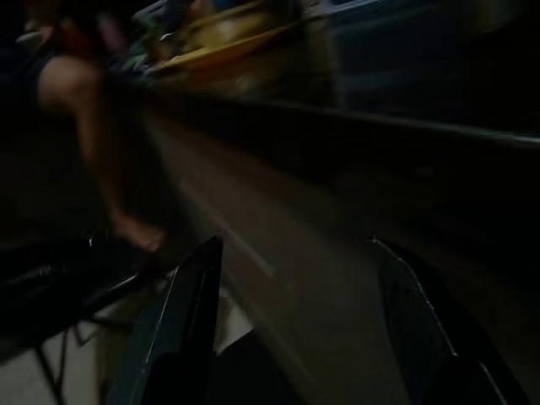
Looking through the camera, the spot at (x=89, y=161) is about 90.0 cm away.
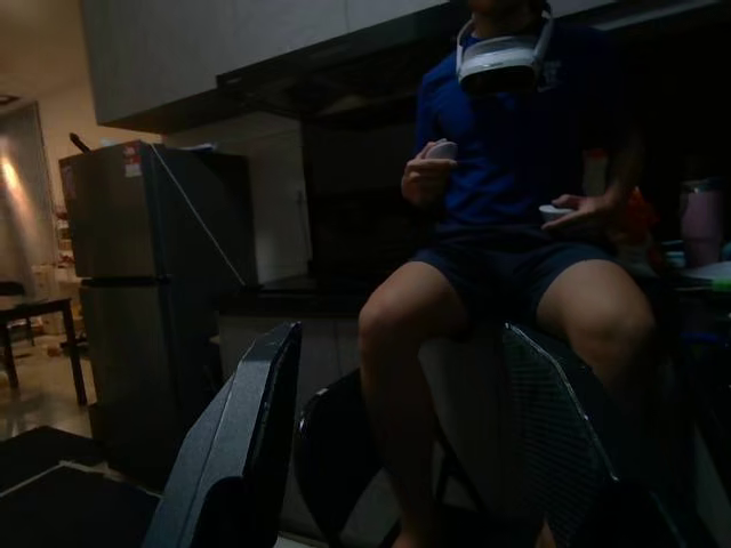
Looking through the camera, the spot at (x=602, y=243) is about 91.3 cm away.
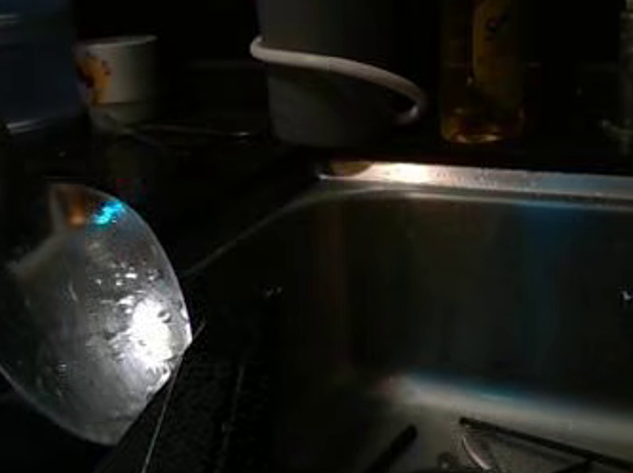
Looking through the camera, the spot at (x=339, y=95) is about 61.2 cm away.
